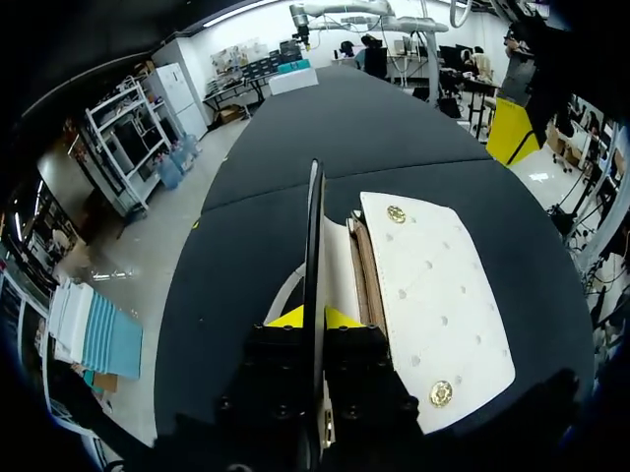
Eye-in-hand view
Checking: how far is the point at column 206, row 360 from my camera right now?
Close to 209 mm.
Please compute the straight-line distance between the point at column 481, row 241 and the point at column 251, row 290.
Around 331 mm.
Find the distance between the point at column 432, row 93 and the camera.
It's 1640 mm away.
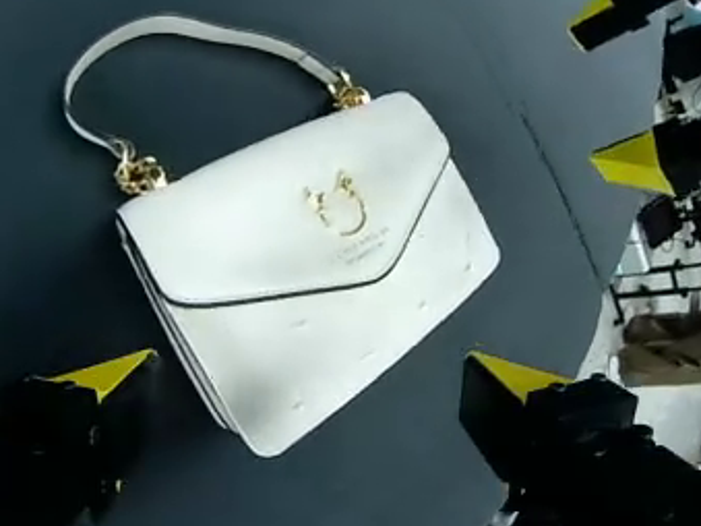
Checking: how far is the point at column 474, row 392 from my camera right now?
Close to 105 mm.
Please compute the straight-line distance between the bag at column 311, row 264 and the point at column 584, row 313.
Around 400 mm.
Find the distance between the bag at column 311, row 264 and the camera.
It's 214 mm away.
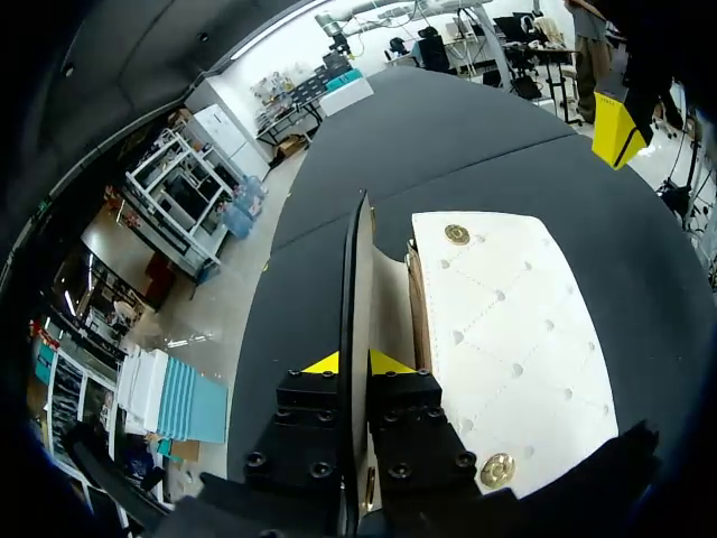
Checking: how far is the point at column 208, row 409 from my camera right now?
Close to 1187 mm.
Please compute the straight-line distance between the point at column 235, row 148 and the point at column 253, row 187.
Around 1244 mm.
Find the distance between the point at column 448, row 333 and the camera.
It's 115 mm away.
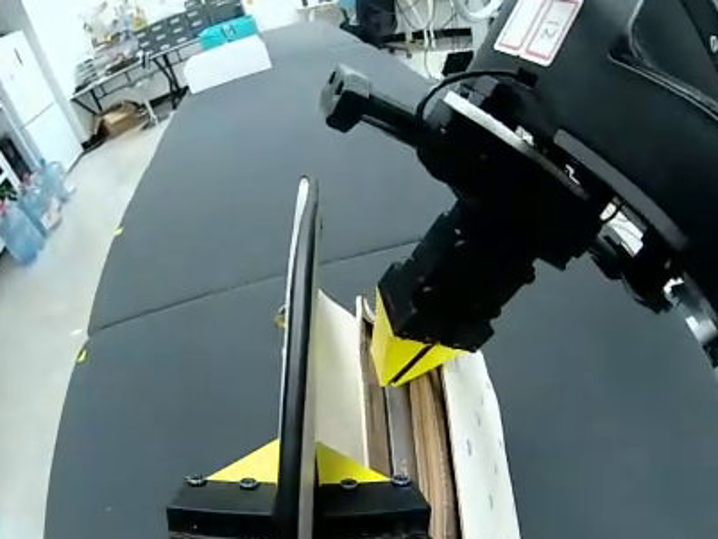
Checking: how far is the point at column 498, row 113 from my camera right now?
Close to 98 mm.
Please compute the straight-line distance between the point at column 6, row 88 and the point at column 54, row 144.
Around 986 mm.
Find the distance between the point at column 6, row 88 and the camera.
It's 2235 mm away.
